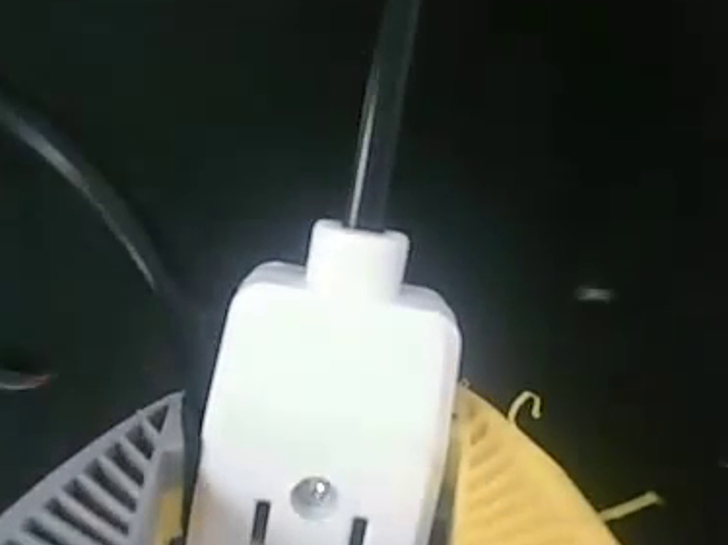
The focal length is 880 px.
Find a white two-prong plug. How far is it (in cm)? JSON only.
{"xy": [336, 371], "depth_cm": 12.0}
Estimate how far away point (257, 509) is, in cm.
12.1
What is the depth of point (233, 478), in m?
0.121
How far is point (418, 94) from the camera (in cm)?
19.6
